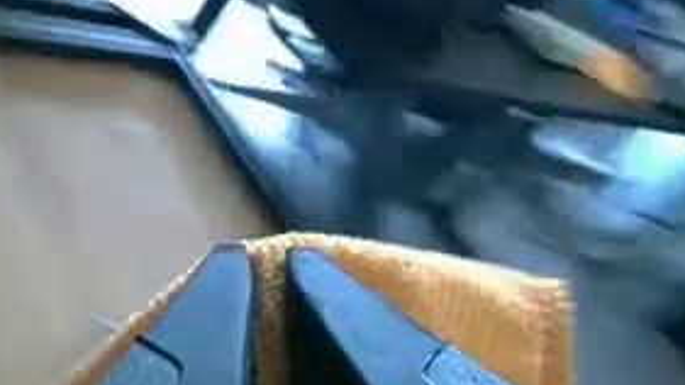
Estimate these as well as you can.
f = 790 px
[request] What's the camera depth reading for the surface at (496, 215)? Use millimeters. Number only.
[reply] 2956
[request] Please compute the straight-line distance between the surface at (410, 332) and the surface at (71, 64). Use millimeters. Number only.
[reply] 569
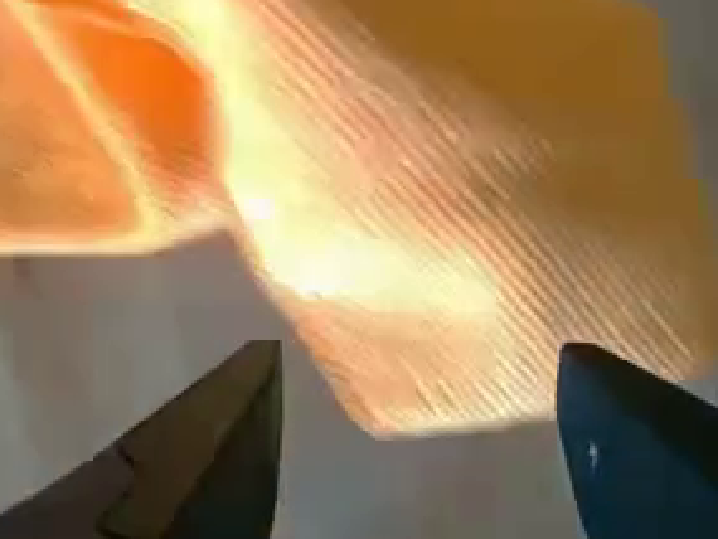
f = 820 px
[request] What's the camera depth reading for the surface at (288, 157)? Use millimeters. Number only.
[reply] 148
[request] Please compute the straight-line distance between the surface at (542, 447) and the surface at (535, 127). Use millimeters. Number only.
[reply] 79
